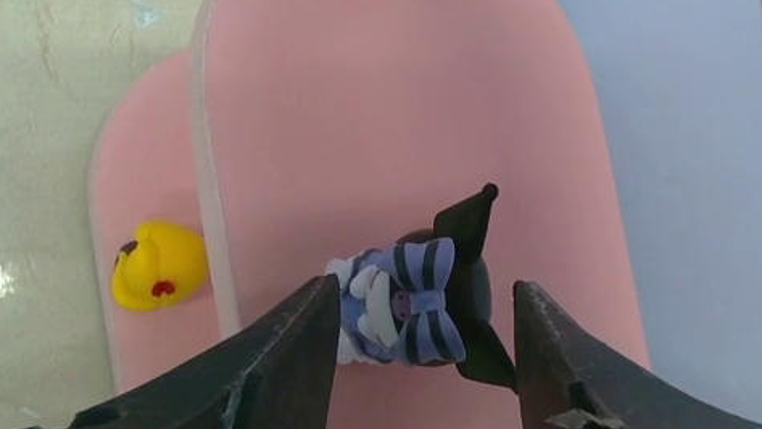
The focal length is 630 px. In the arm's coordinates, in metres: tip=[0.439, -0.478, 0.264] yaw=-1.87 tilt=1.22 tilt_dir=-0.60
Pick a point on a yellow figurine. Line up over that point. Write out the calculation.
Yellow figurine: pixel (161, 270)
Spot straight below the gripper: (417, 295)
Offset right in the picture ≈ -0.018 m
Offset up in the picture ≈ 0.022 m
Picture right, in the arm's axes = (cos(yaw), sin(yaw)) = (cos(-1.87), sin(-1.87)) = (-0.295, -0.956)
Picture up, in the arm's axes = (-sin(yaw), cos(yaw)) = (0.956, -0.295)
Move = offset right · picture right + offset up · picture up = -0.018 · (-0.295, -0.956) + 0.022 · (0.956, -0.295) = (0.026, 0.011) m
New position = tip + move = (0.439, -0.478) + (0.026, 0.011) = (0.465, -0.467) m
Length of the move = √(0.026² + 0.011²) = 0.028 m
Lined up before the move (within 0.02 m)? 0.028 ≥ 0.02, so no
